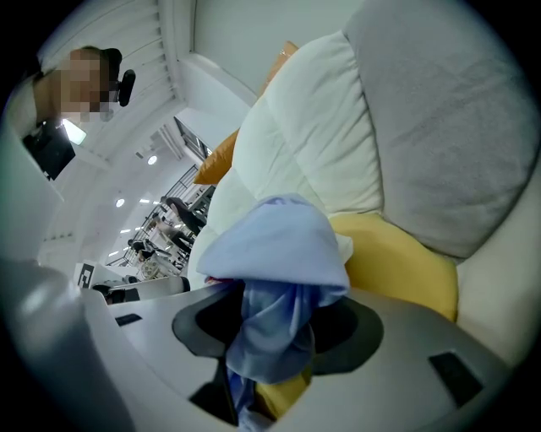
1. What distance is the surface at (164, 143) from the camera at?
roughly 3.83 meters
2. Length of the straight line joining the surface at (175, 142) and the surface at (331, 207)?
roughly 6.56 meters
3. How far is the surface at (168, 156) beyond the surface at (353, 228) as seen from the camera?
roughly 4.02 meters
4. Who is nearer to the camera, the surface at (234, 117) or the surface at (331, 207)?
the surface at (331, 207)
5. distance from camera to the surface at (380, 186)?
roughly 0.15 meters
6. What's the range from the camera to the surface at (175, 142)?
roughly 4.13 meters
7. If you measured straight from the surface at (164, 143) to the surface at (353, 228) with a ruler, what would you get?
roughly 6.59 meters
